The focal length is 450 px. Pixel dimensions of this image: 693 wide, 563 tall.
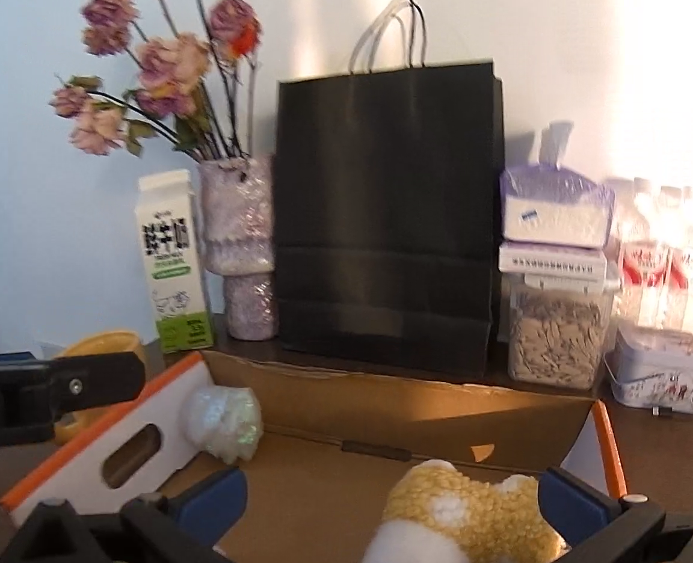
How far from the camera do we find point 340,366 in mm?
496

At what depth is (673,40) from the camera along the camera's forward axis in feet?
1.195

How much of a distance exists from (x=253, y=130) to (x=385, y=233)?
0.221 meters

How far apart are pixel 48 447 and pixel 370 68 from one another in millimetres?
563

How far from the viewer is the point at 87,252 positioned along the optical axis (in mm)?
874

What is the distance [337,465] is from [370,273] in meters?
0.223

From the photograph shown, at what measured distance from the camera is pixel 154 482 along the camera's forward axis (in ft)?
0.951

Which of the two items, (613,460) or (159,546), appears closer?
(159,546)

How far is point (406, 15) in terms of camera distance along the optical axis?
1.620 ft

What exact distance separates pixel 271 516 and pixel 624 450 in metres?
0.289

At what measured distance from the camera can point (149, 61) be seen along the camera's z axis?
1.345ft

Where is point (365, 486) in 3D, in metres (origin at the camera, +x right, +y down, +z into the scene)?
(0.012, 0.145, 0.295)

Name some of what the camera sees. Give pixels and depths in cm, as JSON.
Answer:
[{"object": "yellow-and-white plush toy", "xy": [471, 522], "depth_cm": 19.1}, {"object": "seed container", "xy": [558, 333], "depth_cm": 40.0}]

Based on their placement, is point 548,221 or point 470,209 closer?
point 548,221

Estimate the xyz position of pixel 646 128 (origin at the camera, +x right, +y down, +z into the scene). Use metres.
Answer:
(0.332, -0.195, 0.410)

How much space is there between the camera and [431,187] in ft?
1.419

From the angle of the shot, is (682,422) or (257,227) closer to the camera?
(682,422)

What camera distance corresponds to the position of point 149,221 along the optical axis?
0.516 metres
